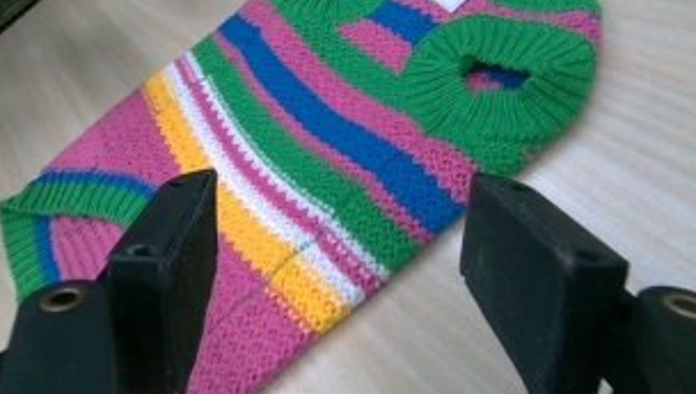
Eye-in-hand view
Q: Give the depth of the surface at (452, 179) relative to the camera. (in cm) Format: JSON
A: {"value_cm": 17.3}
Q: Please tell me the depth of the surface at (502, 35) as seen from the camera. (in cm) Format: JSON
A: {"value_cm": 19.2}
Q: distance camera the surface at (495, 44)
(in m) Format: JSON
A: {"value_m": 0.191}
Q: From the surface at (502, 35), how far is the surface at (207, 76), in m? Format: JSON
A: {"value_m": 0.134}
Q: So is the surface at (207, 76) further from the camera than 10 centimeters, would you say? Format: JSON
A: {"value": true}
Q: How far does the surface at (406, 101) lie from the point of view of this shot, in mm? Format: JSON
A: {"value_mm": 195}
